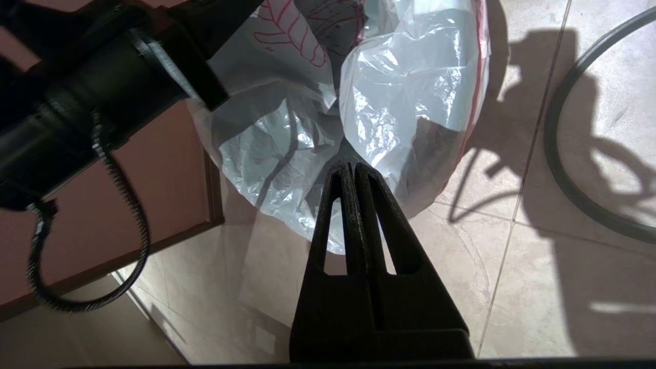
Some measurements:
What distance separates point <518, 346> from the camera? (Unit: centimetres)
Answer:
The depth is 48.2 cm.
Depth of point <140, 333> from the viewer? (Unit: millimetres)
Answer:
I'd say 1305 mm.
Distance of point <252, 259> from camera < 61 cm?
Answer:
no
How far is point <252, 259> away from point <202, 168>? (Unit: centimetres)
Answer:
About 24.2 cm.
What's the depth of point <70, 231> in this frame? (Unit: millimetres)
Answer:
The depth is 561 mm.
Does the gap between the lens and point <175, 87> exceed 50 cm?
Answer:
no
